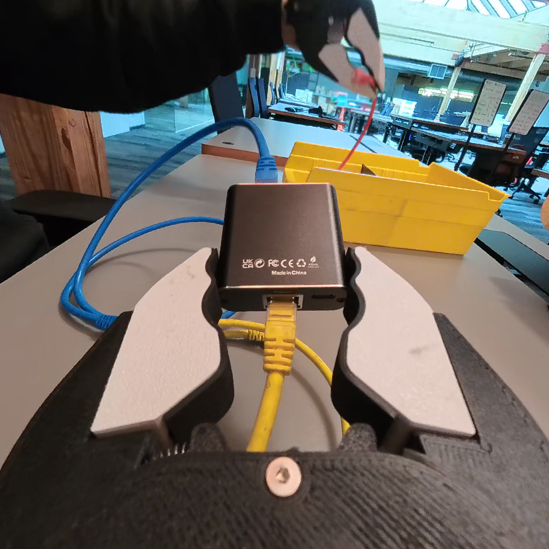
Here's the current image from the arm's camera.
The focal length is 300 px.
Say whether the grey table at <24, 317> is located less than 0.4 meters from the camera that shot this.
yes
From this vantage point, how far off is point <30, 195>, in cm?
49.9
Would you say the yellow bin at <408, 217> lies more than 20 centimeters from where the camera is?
yes
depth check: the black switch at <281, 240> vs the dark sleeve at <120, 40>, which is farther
dark sleeve
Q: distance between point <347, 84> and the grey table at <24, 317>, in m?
0.426
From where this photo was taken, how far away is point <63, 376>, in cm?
19.6
